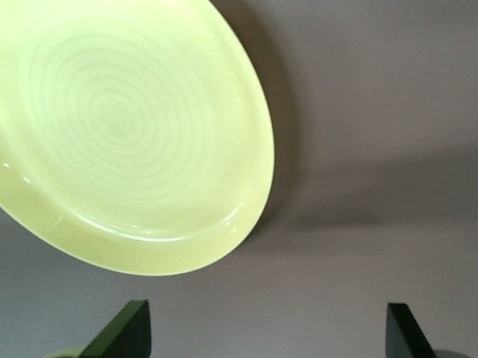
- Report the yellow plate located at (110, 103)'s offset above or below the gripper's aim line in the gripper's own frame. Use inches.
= 3.4 up
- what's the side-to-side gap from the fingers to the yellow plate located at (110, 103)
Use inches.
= 3.2 to the left
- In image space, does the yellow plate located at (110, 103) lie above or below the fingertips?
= above
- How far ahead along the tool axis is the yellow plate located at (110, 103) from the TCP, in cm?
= 4.6
